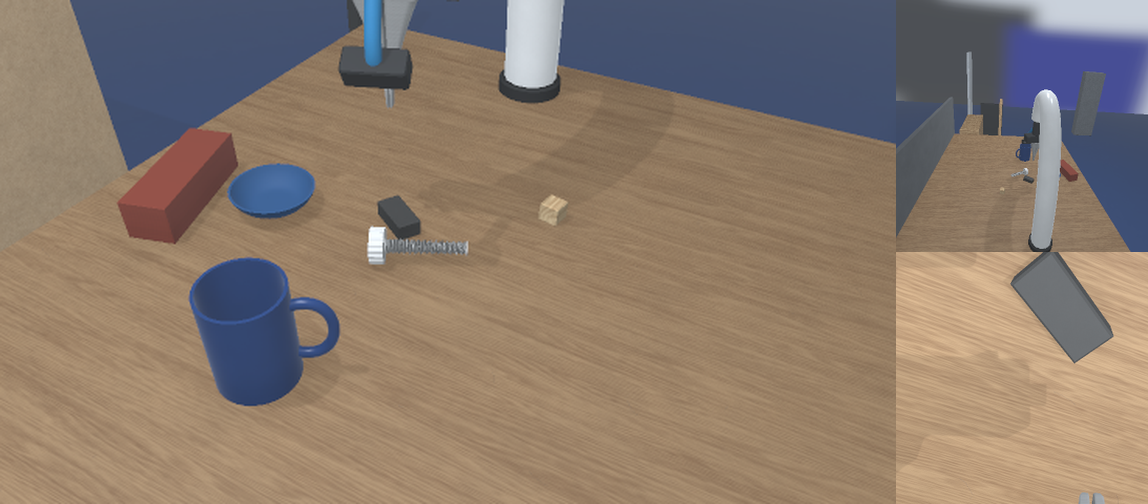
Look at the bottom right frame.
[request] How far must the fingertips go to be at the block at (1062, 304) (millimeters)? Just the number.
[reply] 120
